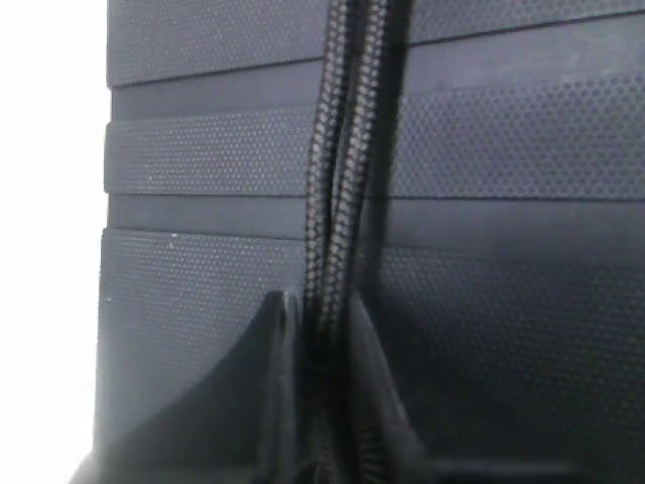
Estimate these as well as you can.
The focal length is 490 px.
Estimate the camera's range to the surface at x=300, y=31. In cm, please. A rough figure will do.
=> 13 cm
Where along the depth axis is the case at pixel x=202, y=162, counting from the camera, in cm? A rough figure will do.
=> 15 cm
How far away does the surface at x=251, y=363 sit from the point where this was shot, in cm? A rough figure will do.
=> 8 cm
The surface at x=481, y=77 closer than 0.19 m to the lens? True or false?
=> true
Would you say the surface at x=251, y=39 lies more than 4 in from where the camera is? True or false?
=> true
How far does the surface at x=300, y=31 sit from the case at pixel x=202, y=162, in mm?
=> 49 mm
